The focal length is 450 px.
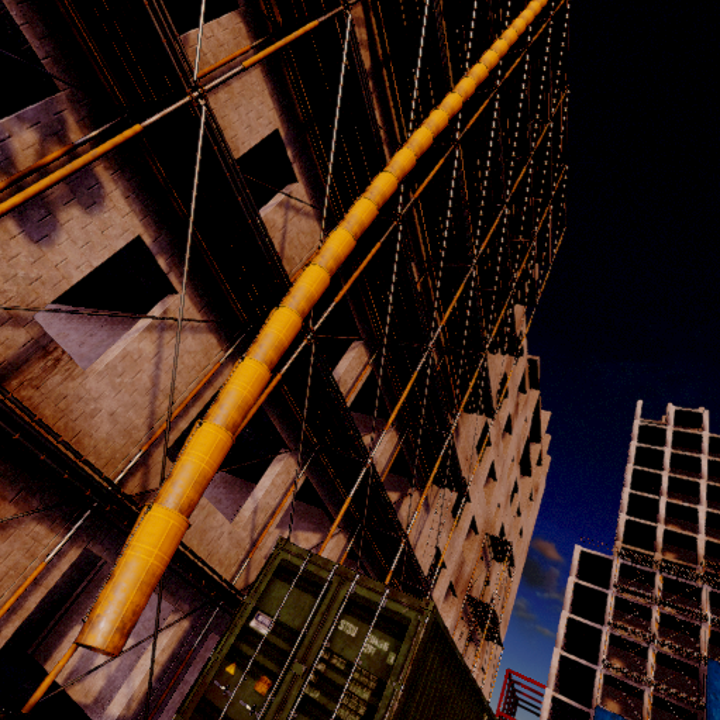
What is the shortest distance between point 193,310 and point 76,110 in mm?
3298

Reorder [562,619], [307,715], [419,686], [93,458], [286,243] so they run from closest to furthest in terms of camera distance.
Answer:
[307,715] < [419,686] < [93,458] < [286,243] < [562,619]

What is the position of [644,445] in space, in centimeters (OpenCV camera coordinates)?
(4046, 1241, 6699)

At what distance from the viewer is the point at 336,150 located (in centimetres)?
984

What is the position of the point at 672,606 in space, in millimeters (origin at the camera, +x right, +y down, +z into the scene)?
(32100, 25526, 48206)

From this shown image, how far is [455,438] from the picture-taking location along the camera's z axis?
71.5 ft

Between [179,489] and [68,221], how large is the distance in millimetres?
4205

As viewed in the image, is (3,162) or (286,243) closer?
(3,162)

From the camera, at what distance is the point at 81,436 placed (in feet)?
21.1

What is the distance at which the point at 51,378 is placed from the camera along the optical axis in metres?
5.99

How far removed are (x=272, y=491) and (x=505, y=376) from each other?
71.6 ft

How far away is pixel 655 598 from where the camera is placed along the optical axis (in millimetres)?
48531

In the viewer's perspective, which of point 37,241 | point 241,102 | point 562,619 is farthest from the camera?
point 562,619

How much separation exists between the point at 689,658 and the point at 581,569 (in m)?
12.7

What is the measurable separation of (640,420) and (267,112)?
268ft

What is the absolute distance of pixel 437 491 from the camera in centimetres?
2050

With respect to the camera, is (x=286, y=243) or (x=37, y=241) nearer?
(x=37, y=241)

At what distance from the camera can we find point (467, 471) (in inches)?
951

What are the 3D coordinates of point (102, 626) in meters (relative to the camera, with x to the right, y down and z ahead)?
(-2.07, 2.14, 3.45)

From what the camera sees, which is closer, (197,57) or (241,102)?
(197,57)

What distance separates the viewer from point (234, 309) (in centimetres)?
875

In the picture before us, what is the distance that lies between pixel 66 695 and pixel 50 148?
47.9 ft

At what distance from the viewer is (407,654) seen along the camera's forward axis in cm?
503
